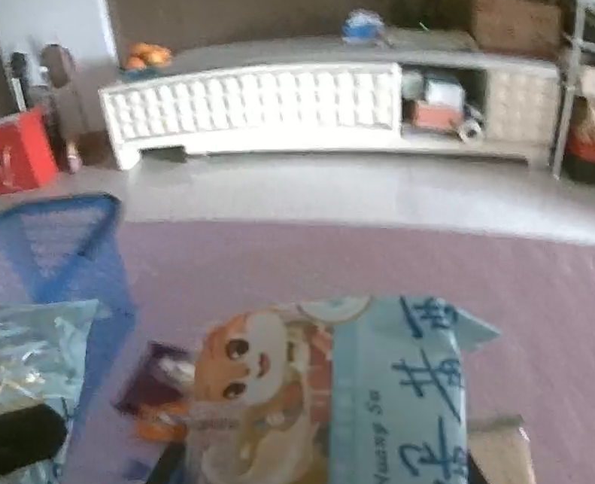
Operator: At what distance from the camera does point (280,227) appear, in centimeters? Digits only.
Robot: 56.1
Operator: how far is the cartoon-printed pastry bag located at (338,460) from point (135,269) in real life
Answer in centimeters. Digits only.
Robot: 47.9
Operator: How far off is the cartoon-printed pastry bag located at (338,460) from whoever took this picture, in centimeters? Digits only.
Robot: 8.7
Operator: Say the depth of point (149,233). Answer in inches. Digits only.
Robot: 22.9
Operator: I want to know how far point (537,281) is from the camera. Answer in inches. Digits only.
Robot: 17.4
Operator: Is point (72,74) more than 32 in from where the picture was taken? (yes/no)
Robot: Yes.
